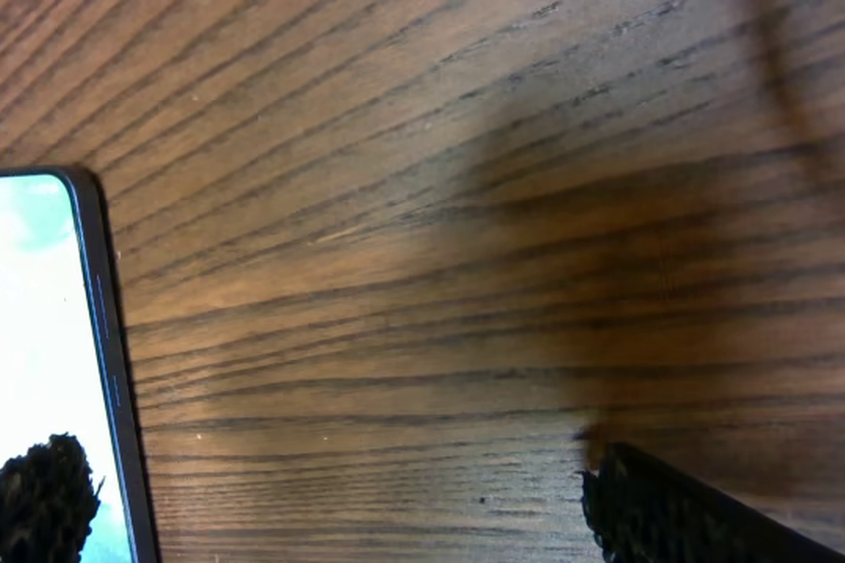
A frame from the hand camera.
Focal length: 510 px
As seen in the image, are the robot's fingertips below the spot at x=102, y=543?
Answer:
no
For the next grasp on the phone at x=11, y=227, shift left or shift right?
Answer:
left
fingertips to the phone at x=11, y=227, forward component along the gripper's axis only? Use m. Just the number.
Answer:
0.068
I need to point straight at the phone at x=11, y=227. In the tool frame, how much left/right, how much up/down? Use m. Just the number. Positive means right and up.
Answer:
-0.100, 0.024
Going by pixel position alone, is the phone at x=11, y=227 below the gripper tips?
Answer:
no
